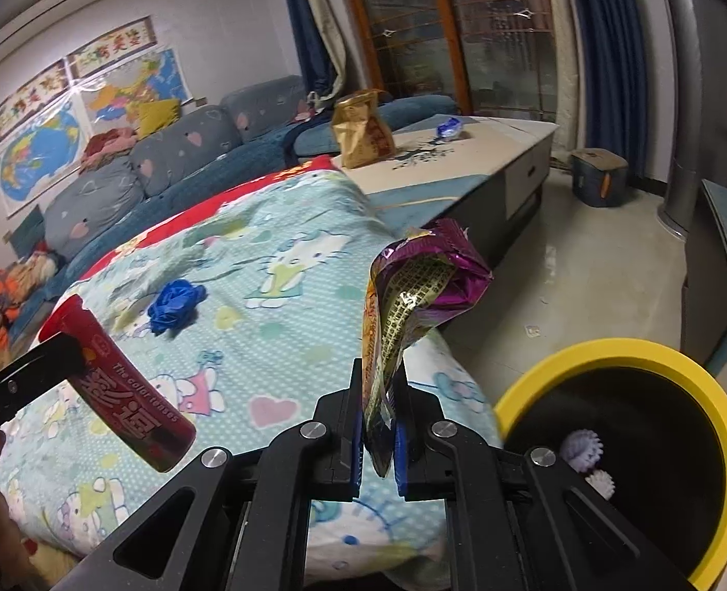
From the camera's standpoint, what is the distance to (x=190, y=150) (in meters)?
2.139

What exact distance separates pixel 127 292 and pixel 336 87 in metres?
2.461

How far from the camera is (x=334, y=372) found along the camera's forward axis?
209 mm

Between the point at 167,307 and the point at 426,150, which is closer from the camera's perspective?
the point at 167,307

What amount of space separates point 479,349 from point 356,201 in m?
0.605

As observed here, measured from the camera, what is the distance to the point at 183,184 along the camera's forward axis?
1.822m

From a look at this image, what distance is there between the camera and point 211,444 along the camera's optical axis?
183 mm

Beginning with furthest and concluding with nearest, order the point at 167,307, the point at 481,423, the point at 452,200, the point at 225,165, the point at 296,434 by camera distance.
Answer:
the point at 225,165 → the point at 452,200 → the point at 167,307 → the point at 481,423 → the point at 296,434

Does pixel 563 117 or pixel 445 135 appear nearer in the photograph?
pixel 445 135

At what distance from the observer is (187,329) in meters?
0.294

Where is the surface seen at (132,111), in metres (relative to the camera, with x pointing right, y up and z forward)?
(-2.043, 1.604, 1.872)

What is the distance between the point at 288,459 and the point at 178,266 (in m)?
0.401

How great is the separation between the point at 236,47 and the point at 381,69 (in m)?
1.521

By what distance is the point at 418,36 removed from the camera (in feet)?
6.023

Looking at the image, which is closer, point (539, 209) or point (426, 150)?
point (426, 150)

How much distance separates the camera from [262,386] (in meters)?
0.215

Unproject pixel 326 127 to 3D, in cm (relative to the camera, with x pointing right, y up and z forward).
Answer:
(-23.2, 102.7, 175.1)

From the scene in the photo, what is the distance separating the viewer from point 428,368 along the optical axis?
20.5cm

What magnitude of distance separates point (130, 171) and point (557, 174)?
10.061 ft

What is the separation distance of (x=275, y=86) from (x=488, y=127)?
2321mm

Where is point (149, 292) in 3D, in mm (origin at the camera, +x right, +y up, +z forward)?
(-290, 4, 360)

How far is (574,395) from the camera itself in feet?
0.799

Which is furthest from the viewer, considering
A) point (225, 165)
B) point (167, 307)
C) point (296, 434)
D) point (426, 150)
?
point (225, 165)
